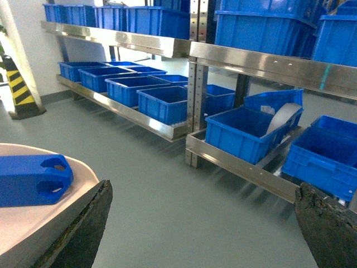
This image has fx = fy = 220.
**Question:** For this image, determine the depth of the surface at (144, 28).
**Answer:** 1.39 meters

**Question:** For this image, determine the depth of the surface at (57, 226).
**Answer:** 0.07 meters

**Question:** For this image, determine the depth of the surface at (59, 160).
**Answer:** 0.28 meters

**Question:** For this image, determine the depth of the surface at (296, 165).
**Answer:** 1.09 meters

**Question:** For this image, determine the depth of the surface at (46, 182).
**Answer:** 0.26 meters

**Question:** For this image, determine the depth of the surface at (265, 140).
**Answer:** 1.15 meters

